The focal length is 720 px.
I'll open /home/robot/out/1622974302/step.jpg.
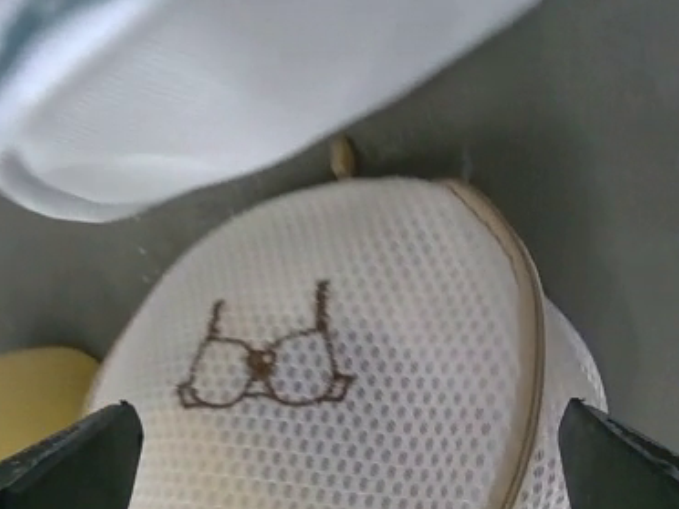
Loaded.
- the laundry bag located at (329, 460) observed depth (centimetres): 19.3
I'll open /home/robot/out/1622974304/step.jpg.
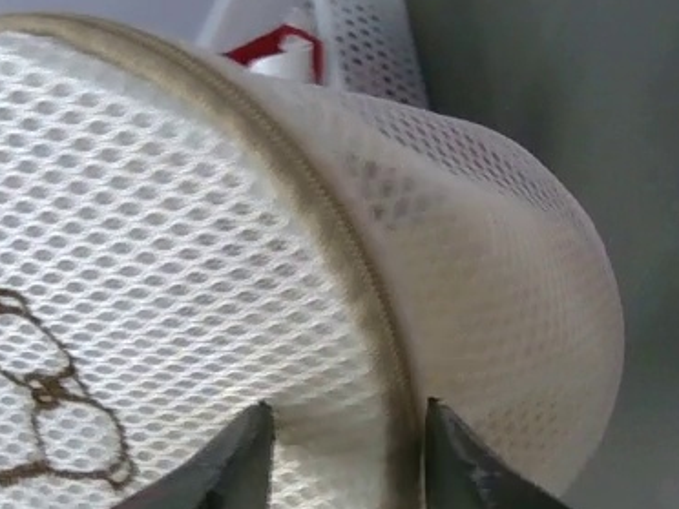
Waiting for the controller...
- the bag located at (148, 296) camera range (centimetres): 14.1
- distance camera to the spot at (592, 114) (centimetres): 37.7
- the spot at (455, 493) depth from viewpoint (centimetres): 10.1
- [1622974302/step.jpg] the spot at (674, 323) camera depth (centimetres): 25.4
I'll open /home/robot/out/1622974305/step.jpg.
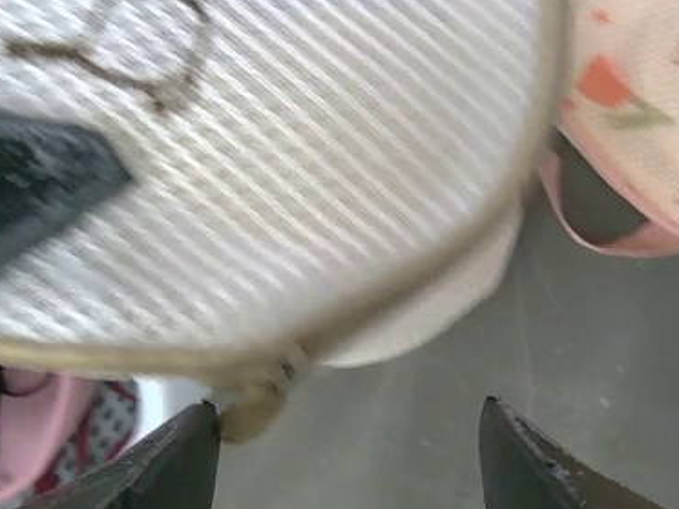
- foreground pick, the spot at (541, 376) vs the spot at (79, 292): spot at (79, 292)
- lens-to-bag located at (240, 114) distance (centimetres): 14.4
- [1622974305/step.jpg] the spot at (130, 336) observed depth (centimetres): 13.7
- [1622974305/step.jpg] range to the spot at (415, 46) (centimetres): 15.1
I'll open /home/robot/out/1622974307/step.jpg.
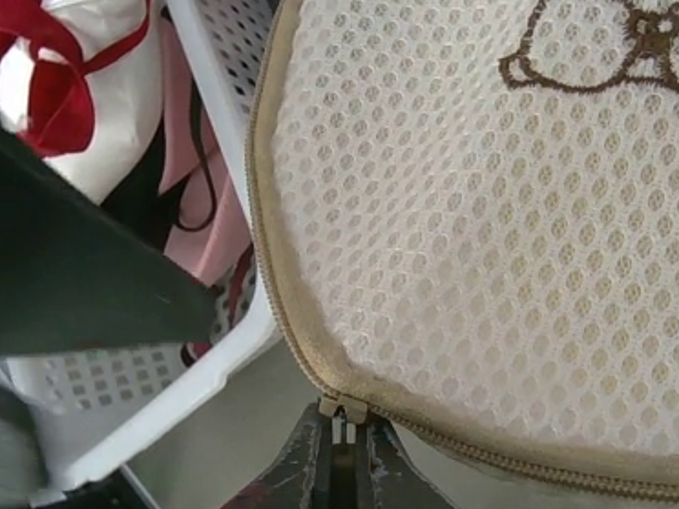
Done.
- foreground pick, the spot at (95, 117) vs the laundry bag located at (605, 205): laundry bag located at (605, 205)
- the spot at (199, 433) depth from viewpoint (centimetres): 49.5
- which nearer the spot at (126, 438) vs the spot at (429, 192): spot at (429, 192)
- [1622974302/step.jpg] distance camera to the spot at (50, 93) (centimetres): 14.3
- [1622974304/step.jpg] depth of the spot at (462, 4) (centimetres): 48.8
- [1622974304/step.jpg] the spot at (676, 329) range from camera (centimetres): 31.7
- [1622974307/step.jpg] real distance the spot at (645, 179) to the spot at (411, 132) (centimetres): 4.5
